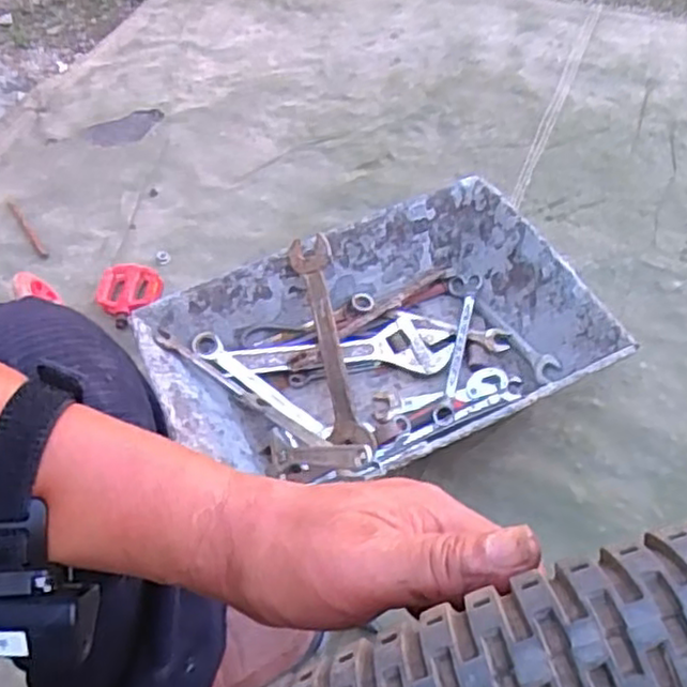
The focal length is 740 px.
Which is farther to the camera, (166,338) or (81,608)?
(166,338)

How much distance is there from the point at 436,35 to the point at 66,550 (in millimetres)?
1193

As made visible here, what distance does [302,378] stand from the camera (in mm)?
898

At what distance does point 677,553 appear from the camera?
0.204m

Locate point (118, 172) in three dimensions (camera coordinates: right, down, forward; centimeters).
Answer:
(-35.9, -27.2, 117.0)

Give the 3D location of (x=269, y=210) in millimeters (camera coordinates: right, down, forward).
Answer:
(-110, -197, 1086)

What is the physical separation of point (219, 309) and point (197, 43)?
26.95 inches

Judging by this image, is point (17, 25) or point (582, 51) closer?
point (582, 51)

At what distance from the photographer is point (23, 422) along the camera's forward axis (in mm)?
292

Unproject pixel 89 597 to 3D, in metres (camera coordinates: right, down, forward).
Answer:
(-0.113, 0.113, 0.327)

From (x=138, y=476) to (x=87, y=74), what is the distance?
1.248m

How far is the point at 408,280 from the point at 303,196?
24.5 cm

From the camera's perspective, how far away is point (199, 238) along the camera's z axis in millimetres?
1066

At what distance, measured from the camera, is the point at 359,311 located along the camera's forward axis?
92.3 centimetres

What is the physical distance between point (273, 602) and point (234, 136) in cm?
102.7

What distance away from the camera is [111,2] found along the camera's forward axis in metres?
1.545

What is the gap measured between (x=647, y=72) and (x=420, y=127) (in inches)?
14.47

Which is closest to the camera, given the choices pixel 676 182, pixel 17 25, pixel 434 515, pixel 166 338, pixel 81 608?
pixel 434 515

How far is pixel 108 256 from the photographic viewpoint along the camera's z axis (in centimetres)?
106.9

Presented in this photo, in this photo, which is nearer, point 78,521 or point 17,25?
point 78,521

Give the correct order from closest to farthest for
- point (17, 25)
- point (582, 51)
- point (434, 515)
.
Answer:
point (434, 515) → point (582, 51) → point (17, 25)

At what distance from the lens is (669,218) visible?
999mm

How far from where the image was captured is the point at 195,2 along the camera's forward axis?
1.413 meters
